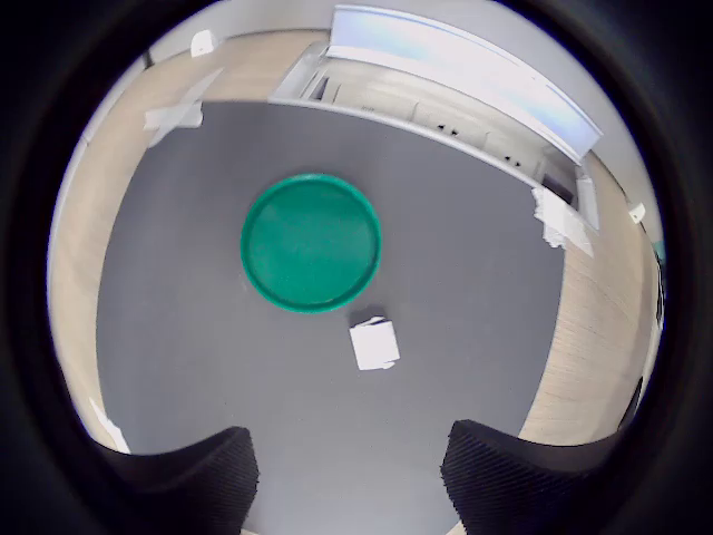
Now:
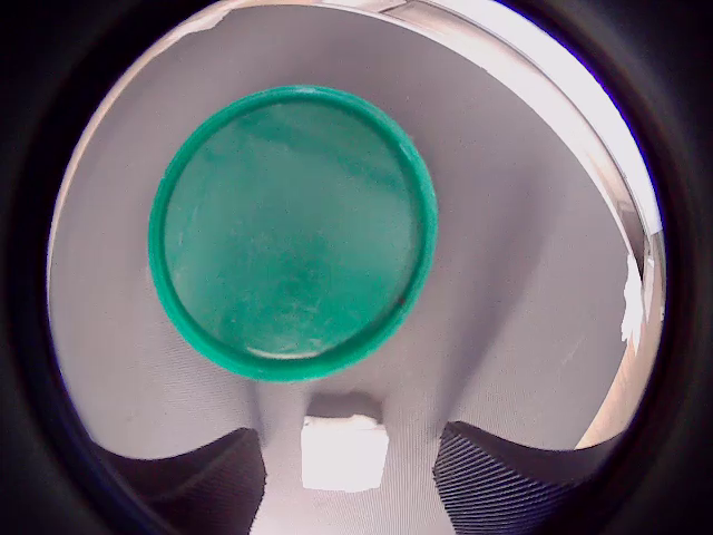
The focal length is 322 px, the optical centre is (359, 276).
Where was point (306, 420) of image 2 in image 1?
[351, 329]
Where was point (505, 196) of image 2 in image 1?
[408, 199]
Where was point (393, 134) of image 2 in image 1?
[346, 190]
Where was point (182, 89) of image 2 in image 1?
[215, 183]
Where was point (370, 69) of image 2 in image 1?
[324, 154]
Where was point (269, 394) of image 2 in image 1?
[325, 323]
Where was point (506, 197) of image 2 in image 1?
[409, 199]
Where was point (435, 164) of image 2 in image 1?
[368, 197]
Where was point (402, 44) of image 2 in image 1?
[335, 127]
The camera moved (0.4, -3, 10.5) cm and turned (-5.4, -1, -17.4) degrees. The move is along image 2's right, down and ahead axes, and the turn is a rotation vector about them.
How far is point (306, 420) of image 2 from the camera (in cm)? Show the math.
In image 1: (351, 329)
Lens distortion: too large to triangulate
Estimated depth ≈ 8.1 cm
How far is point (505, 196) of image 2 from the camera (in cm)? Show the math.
In image 1: (408, 199)
Lens distortion: too large to triangulate
Estimated depth ≈ 8.8 cm
